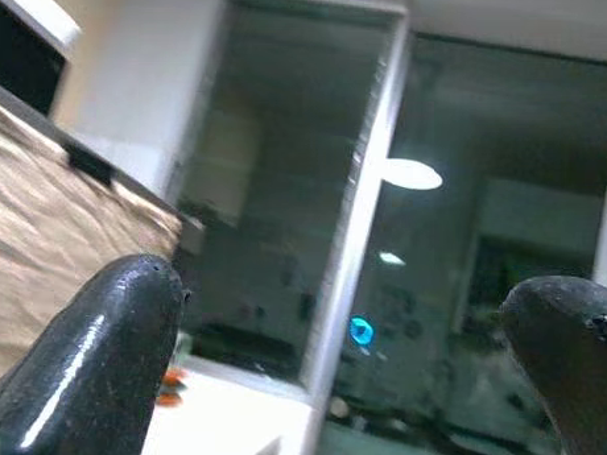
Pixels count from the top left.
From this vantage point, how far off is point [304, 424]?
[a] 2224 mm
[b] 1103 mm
[b] 1103 mm
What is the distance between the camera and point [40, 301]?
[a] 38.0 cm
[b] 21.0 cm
[a] 38.0 cm
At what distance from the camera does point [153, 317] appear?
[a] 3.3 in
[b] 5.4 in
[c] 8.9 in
[a] 3.3 in
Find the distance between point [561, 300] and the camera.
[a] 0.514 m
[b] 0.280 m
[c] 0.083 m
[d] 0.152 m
[c] 0.083 m
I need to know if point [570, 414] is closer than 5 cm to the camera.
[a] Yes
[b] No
[b] No
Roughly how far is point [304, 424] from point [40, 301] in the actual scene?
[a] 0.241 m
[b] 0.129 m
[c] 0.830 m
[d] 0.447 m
[c] 0.830 m
